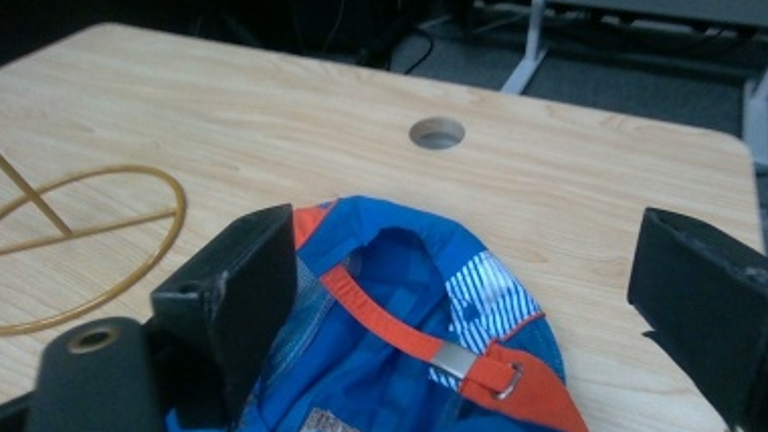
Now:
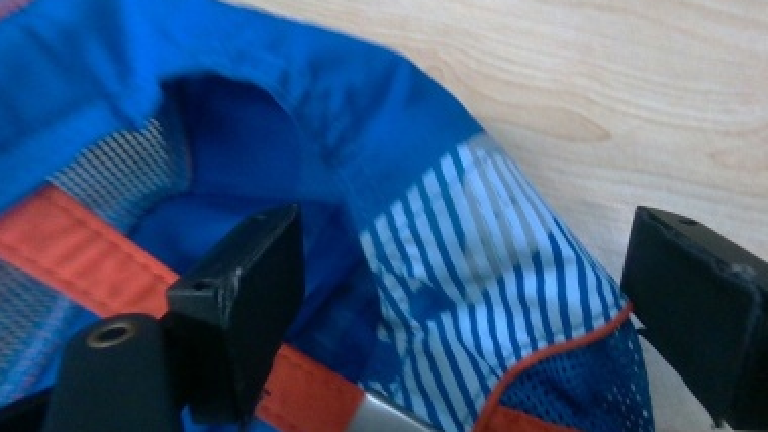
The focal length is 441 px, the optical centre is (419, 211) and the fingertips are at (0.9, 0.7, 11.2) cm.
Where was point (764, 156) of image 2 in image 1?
[616, 270]
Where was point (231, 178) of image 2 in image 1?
[378, 270]
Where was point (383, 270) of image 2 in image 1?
[453, 297]
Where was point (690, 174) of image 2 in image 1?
[583, 277]
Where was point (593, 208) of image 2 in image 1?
[539, 290]
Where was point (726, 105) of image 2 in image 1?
[600, 249]
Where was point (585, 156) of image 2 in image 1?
[536, 268]
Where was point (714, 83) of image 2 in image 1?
[595, 239]
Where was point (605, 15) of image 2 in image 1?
[546, 208]
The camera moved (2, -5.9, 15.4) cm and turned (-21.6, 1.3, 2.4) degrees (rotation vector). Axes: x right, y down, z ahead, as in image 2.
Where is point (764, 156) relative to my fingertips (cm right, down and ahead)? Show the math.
In image 1: (616, 270)
Lens distortion: small
With the camera's turn undone = (616, 270) rotated by (21.6, -1.3, -2.4) degrees = (608, 93)
Parallax in x = 608 − 764 = -156 px
Pixels from centre = 608 − 419 = 189 px
Depth = (focal length × move right − pixels from centre × move ahead) ÷ parallax = (441 × 2 − 189 × 15.4) ÷ (-156) = (882 − 2910.6) ÷ (-156) = -2028.6 ÷ (-156) = 13.0 cm
Right of the camera = (x − centre x) × depth ÷ focal length = (764 − 419) × 13.0 ÷ 441 = 10.2 cm
Down from the camera = (y − centre y) × depth ÷ focal length = (156 − 211) × 13.0 ÷ 441 = -1.6 cm
From the fingertips = (right, down, depth) − fingertips = (10.2, -1.6, 13.0) − (0.9, 0.7, 11.2) = (9.3, -2.3, 1.8) cm
Between the fingers? no
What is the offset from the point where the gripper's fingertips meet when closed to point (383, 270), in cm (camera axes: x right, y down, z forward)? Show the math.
In image 1: (453, 297)
Lens distortion: small
With the camera's turn undone = (453, 297) rotated by (21.6, -1.3, -2.4) degrees = (443, 127)
Parallax in y = 127 − 270 = -143 px
Pixels from centre = 127 − 211 = -84 px
Depth = (focal length × move down − pixels from centre × move ahead) ÷ parallax = (441 × (-5.9) − (-84) × 15.4) ÷ (-143) = (-2601.9 − (-1293.6)) ÷ (-143) = -1308.3 ÷ (-143) = 9.1 cm
Right of the camera = (x − centre x) × depth ÷ focal length = (383 − 419) × 9.1 ÷ 441 = -0.7 cm
Down from the camera = (y − centre y) × depth ÷ focal length = (270 − 211) × 9.1 ÷ 441 = 1.2 cm
From the fingertips = (right, down, depth) − fingertips = (-0.7, 1.2, 9.1) − (0.9, 0.7, 11.2) = (-1.6, 0.5, -2.1) cm
Between the fingers? yes
